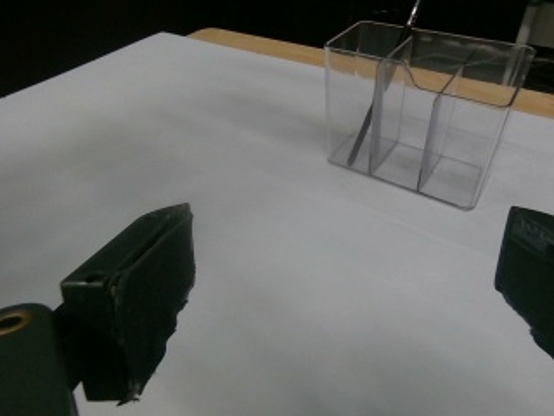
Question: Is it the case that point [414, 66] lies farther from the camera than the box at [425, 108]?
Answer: Yes

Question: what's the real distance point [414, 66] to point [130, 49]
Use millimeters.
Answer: 449

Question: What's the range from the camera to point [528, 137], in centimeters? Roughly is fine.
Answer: 33

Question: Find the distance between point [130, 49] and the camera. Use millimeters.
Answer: 571

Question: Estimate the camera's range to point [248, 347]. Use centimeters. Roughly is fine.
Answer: 21

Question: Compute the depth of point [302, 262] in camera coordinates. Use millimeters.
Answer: 251

